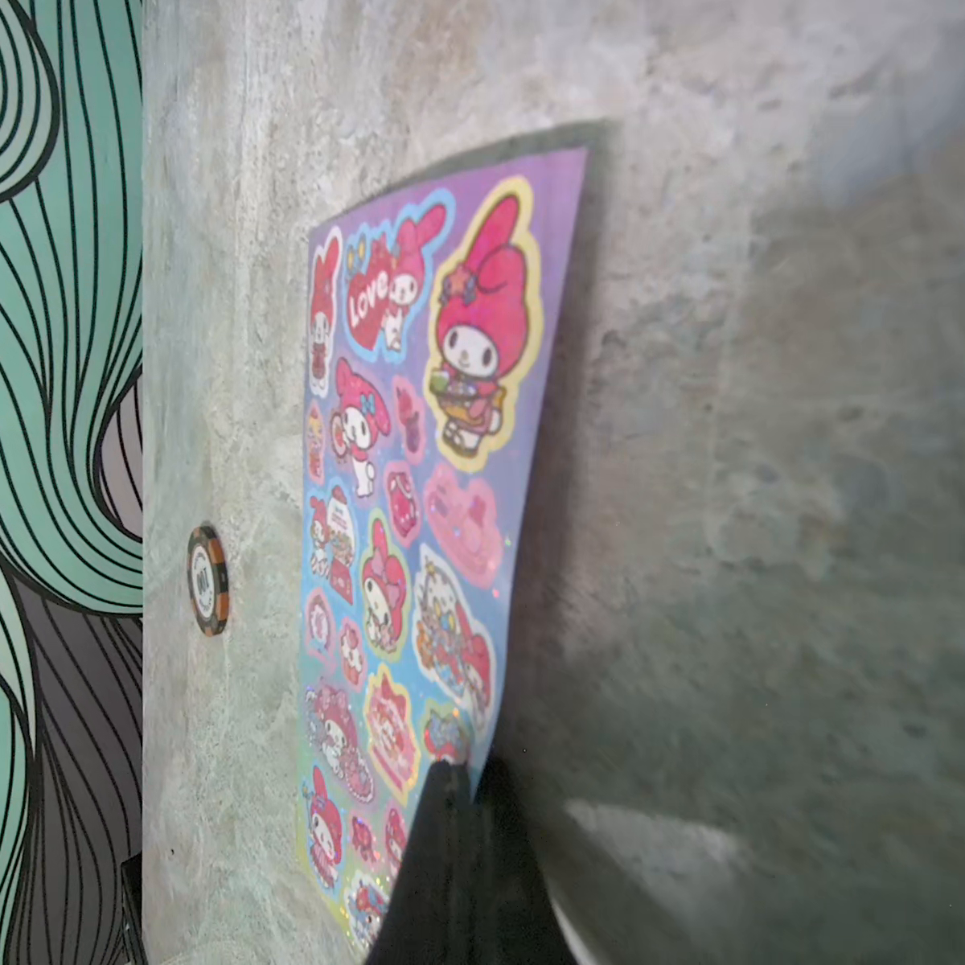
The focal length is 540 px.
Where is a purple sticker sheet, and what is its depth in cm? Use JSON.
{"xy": [441, 266], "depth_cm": 9.2}
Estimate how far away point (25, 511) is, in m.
0.311
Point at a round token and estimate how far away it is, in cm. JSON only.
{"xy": [205, 551], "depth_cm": 21.9}
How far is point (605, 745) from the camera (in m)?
0.073
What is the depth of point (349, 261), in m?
0.119
